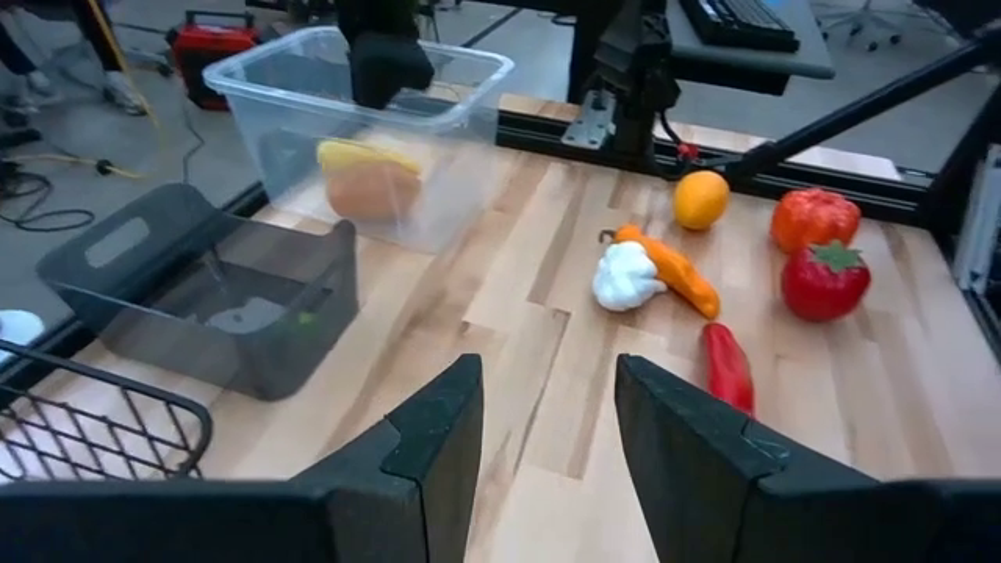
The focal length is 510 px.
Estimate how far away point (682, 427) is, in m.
0.073
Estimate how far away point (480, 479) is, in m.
0.337
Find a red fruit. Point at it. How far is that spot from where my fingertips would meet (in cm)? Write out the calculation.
Where the fingertips would meet: at (552, 375), depth ≈ 11.0 cm
Red fruit: at (825, 272), depth ≈ 42.8 cm
Forward = object depth − fingertip depth = 42.8 − 11.0 = 31.8 cm
Right of the fingertips ≈ 26.2 cm
Down from the fingertips ≈ -3.0 cm
Distance = √(forward² + right² + down²) = √(31.8² + 26.2² + (-3.0)²) = 41.3 cm
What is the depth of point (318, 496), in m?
0.035
